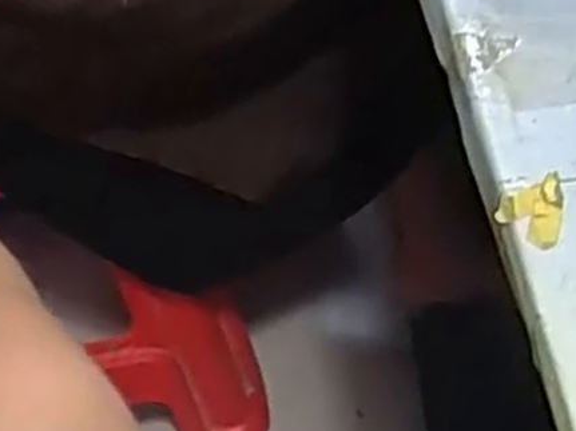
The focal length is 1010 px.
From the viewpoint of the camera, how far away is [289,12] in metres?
0.77

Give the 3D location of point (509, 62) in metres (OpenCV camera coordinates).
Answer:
(0.092, -0.064, 0.412)

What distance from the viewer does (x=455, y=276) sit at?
1.11 meters

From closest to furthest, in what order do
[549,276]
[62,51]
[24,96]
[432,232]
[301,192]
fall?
[549,276], [62,51], [24,96], [301,192], [432,232]

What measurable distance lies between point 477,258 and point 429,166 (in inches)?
5.64

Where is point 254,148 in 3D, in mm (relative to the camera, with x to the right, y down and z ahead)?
(-29, -58, 886)

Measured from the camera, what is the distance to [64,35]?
26.77 inches

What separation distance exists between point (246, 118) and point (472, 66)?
46.2cm

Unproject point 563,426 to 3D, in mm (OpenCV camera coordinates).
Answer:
(83, 64, 298)

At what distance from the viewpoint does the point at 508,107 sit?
1.285 ft

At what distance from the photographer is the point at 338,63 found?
823 millimetres

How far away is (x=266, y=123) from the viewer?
868 mm

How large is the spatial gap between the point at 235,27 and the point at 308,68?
83 mm

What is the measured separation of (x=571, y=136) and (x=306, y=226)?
64.7 cm

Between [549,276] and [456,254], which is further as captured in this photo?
[456,254]

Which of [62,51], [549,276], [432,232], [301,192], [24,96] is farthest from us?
[432,232]

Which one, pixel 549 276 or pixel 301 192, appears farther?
pixel 301 192

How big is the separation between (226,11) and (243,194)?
0.22m

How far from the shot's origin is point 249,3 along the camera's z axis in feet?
2.46

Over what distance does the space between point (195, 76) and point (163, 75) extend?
2.5 centimetres

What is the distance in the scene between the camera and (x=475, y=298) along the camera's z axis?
1118mm

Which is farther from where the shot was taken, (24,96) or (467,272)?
(467,272)

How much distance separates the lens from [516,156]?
1.218 feet
